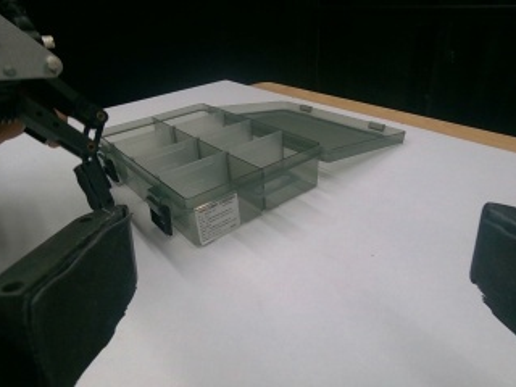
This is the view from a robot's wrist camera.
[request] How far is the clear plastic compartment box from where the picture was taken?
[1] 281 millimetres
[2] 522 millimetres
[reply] [1] 281 millimetres
